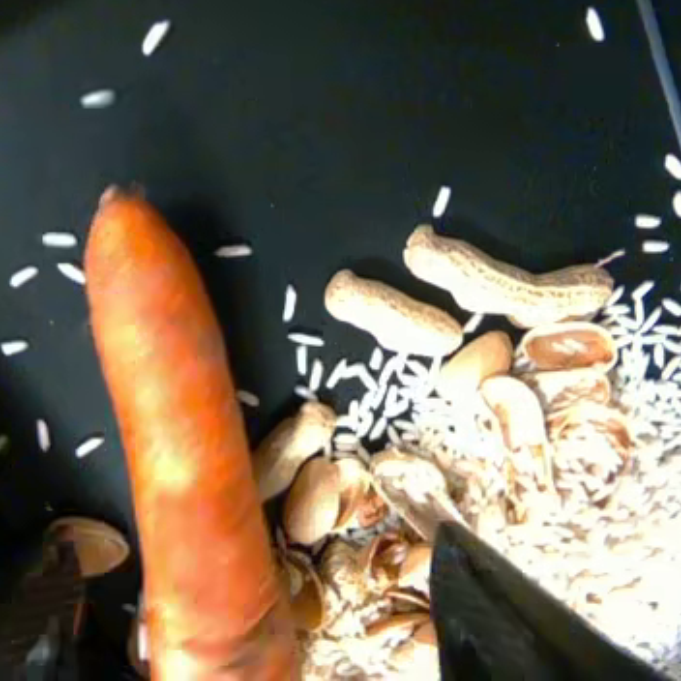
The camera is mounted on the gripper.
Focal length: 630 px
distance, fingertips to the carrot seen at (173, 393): 3 cm
